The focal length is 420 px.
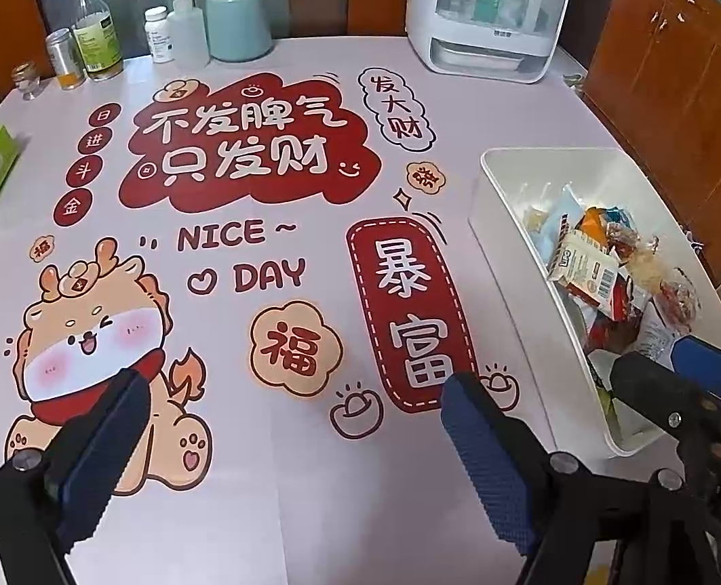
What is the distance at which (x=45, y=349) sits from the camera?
0.32m

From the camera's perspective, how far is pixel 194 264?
15.31 inches

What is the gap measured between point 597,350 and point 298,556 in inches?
12.28

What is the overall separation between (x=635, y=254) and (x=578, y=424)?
0.712ft

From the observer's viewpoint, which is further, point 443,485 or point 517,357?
point 517,357

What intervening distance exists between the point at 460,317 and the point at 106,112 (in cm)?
58.0

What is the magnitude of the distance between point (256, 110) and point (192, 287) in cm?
29.6

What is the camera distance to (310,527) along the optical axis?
282mm

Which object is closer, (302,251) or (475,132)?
(302,251)

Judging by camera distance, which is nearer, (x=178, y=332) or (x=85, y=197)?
(x=178, y=332)

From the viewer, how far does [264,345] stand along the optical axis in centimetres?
35.5

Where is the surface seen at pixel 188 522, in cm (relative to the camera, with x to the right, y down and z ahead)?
(-12.5, 18.2, 26.9)

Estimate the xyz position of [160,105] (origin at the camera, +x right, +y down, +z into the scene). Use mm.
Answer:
(-292, -280, 525)

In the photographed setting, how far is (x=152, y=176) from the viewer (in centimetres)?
44.7

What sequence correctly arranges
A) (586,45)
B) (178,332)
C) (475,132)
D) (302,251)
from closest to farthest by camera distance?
1. (178,332)
2. (302,251)
3. (475,132)
4. (586,45)

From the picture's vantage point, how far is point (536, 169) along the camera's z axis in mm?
434

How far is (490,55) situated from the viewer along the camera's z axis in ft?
1.97

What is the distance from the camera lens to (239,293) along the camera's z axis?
1.244 ft

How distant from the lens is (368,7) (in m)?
0.66

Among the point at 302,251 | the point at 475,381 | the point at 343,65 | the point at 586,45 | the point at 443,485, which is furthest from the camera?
the point at 586,45

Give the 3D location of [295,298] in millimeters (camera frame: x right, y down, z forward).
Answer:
(-60, 6, 383)

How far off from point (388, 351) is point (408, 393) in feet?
0.14

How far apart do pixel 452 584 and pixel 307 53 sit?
758 millimetres
